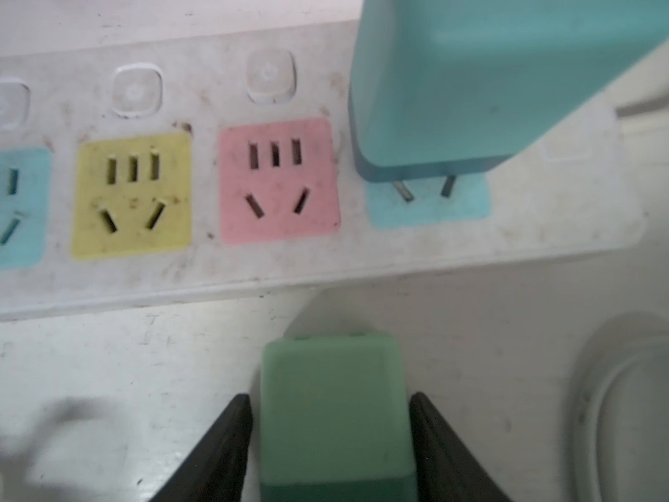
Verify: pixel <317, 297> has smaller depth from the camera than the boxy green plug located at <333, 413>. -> No
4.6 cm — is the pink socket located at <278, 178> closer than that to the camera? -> No
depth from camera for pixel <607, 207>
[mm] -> 80 mm
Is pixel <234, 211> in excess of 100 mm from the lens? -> No
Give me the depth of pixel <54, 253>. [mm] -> 77 mm
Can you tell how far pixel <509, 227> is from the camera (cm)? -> 7.9 cm
